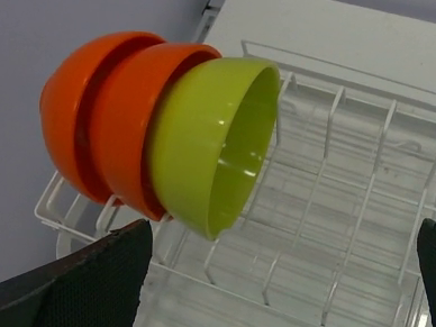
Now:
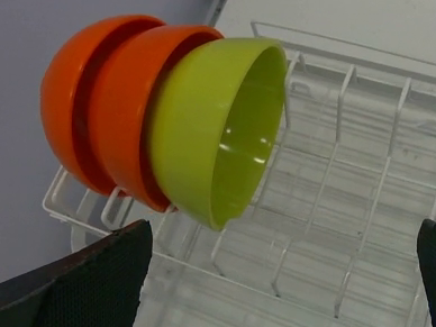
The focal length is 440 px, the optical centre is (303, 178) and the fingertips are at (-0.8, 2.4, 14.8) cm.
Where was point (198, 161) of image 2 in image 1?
[197, 173]
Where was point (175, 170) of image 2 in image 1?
[174, 181]
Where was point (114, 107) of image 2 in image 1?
[116, 119]
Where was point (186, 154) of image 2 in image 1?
[185, 166]
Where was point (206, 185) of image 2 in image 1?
[204, 196]
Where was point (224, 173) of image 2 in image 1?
[217, 186]
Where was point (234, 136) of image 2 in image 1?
[228, 150]
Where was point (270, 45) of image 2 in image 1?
[267, 65]
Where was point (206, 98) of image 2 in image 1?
[207, 114]
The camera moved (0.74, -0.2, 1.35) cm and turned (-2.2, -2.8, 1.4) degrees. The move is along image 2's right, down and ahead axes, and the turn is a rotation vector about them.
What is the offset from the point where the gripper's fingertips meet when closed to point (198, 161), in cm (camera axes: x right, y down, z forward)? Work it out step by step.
Same point in image 1: (197, 173)
Lens distortion: small
With the camera's turn undone = (197, 173) rotated by (2.2, 2.8, -1.4) degrees = (219, 159)
Parallax in x = 219 − 198 = 21 px
Pixels from centre = 219 − 303 = -84 px
Depth = (focal length × move right − pixels from centre × move ahead) ÷ parallax = (440 × 0.74 − (-84) × 1.35) ÷ 21 = (325.6 − (-113.4)) ÷ 21 = 439 ÷ 21 = 20.9 cm
Right of the camera = (x − centre x) × depth ÷ focal length = (198 − 303) × 20.9 ÷ 440 = -5.0 cm
Down from the camera = (y − centre y) × depth ÷ focal length = (161 − 178) × 20.9 ÷ 440 = -0.8 cm
Offset = (right, down, depth) − fingertips = (-5.0, -0.8, 20.9) − (-0.8, 2.4, 14.8) = (-4.2, -3.2, 6.1) cm
Between the fingers? no
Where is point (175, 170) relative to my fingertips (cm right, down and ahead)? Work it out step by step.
Same point in image 1: (174, 181)
Lens distortion: small
With the camera's turn undone = (174, 181) rotated by (2.2, 2.8, -1.4) degrees = (197, 167)
Parallax in x = 197 − 175 = 22 px
Pixels from centre = 197 − 303 = -106 px
Depth = (focal length × move right − pixels from centre × move ahead) ÷ parallax = (440 × 0.74 − (-106) × 1.35) ÷ 22 = (325.6 − (-143.1)) ÷ 22 = 468.7 ÷ 22 = 21.3 cm
Right of the camera = (x − centre x) × depth ÷ focal length = (175 − 303) × 21.3 ÷ 440 = -6.2 cm
Down from the camera = (y − centre y) × depth ÷ focal length = (170 − 178) × 21.3 ÷ 440 = -0.4 cm
Offset = (right, down, depth) − fingertips = (-6.2, -0.4, 21.3) − (-0.8, 2.4, 14.8) = (-5.4, -2.8, 6.5) cm
Between the fingers? no
